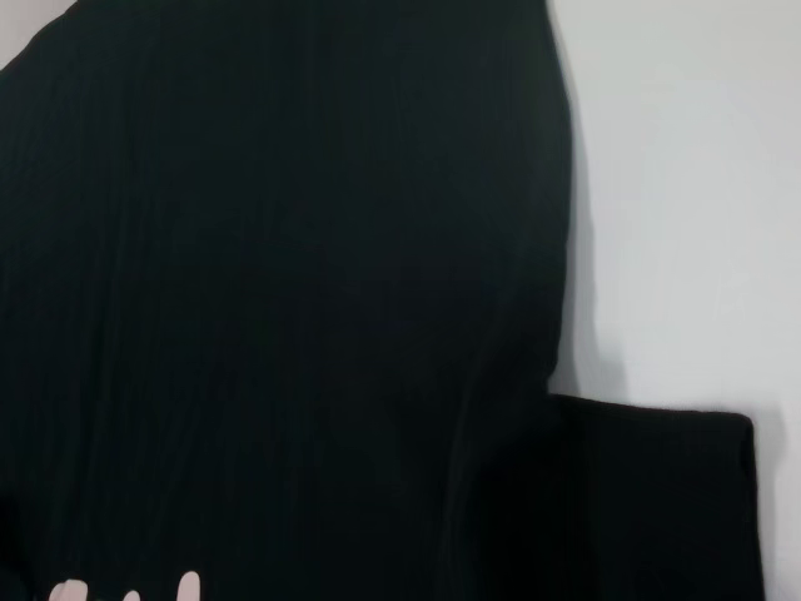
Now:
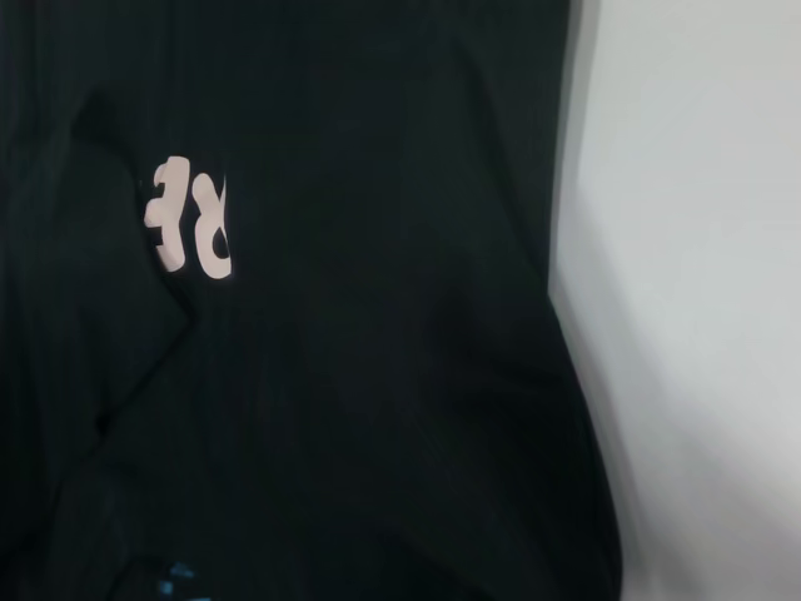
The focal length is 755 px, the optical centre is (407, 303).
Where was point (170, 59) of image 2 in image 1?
[81, 475]
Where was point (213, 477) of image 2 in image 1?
out of view
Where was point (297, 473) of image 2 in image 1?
out of view
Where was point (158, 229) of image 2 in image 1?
out of view
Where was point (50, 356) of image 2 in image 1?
out of view
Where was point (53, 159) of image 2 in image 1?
out of view
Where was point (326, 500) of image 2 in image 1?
out of view
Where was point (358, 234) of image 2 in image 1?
out of view
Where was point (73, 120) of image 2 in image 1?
out of view
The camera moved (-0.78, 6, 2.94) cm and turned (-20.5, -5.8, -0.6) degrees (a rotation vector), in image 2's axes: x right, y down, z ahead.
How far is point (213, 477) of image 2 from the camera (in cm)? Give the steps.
Same point in image 1: out of view, so can't triangulate
Estimated depth ≈ 31.1 cm
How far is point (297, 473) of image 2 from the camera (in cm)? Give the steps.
Same point in image 1: out of view, so can't triangulate
Estimated depth ≈ 28.0 cm
